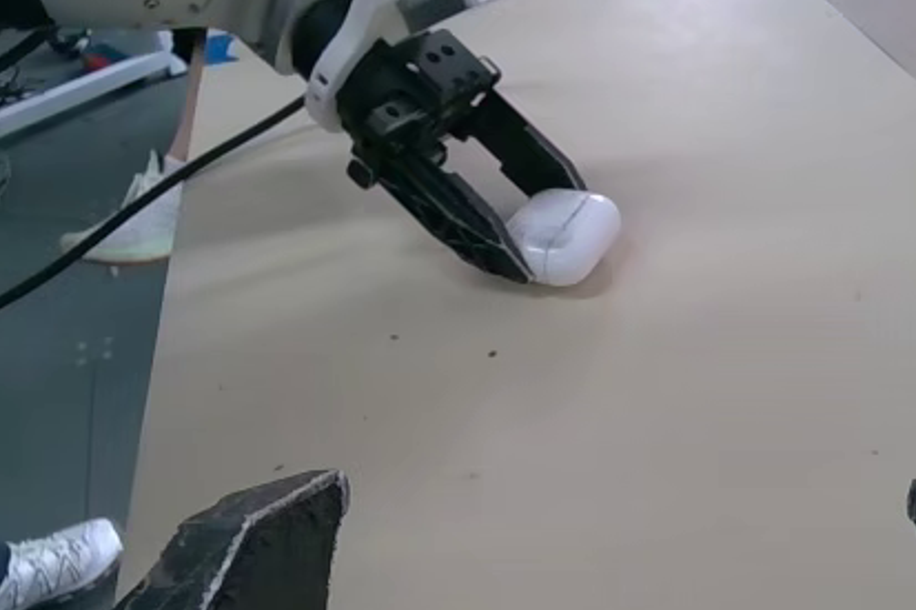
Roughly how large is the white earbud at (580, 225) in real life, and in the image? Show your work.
Physical span ≈ 4.4 cm
Edge pixels: (524, 256), (616, 206)
Span in pixels = √((616 - 524)² + (256 - 206)²) = 105 px
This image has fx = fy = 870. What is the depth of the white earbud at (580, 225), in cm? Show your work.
Distance = focal length × physical span / span in pixels = 870 × 4.4 / 105 = 36.5 cm
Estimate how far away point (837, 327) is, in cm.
32.7
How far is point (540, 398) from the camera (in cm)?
31.2
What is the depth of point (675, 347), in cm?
32.6
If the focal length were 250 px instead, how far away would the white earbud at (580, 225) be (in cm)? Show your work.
Distance = focal length × physical span / span in pixels = 250 × 4.4 / 105 = 10.5 cm
